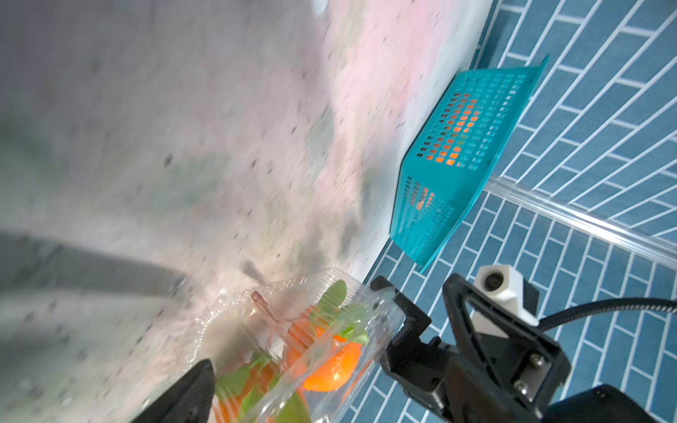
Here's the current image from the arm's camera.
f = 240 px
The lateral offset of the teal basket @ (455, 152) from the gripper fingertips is 0.166 meters to the right.
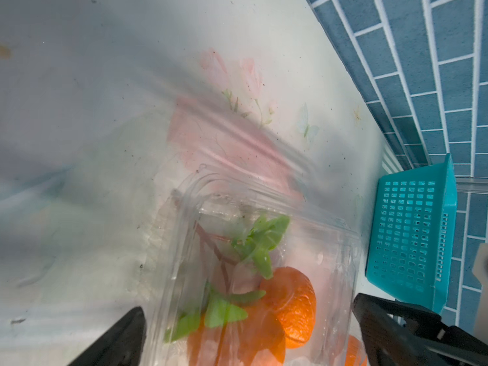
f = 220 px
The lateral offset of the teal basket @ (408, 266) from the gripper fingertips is 0.255 meters to the right.
